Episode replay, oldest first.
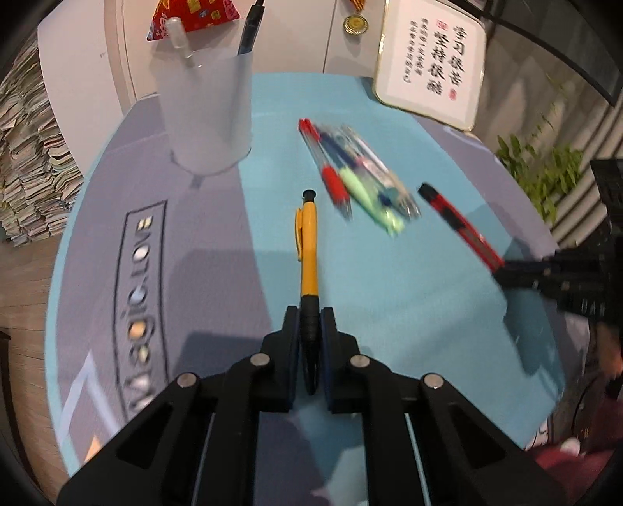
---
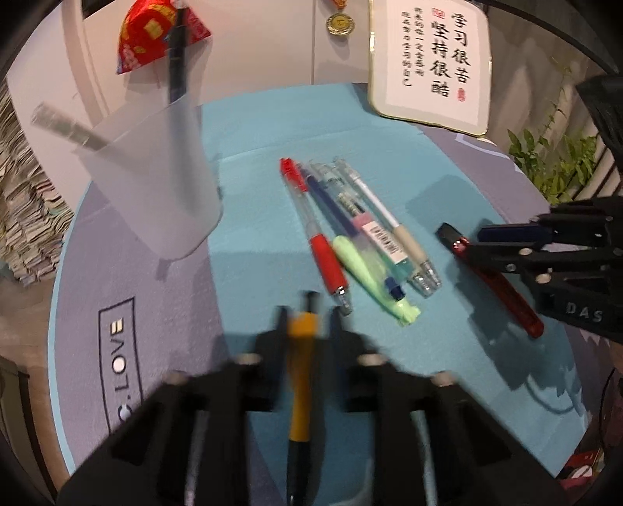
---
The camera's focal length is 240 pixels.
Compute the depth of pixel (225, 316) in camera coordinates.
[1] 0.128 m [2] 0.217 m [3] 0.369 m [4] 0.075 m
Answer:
[1] 0.128 m
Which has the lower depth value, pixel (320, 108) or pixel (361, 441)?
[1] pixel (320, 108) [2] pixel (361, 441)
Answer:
[2] pixel (361, 441)
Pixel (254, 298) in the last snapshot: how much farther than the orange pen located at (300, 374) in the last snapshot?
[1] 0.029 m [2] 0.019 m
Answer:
[1] 0.029 m
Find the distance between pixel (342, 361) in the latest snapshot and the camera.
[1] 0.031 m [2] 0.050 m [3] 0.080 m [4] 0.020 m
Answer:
[3] 0.080 m
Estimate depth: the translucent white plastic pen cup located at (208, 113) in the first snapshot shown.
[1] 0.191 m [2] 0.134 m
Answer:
[2] 0.134 m
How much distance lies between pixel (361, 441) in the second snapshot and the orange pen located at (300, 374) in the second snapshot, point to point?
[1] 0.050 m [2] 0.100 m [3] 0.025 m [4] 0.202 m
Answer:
[1] 0.050 m
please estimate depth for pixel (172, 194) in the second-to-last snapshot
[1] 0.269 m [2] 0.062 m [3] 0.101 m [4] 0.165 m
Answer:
[4] 0.165 m
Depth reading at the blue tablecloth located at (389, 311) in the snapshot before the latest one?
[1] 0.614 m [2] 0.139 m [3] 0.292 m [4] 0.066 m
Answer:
[2] 0.139 m
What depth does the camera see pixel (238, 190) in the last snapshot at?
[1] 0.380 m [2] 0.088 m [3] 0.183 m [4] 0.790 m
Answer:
[3] 0.183 m
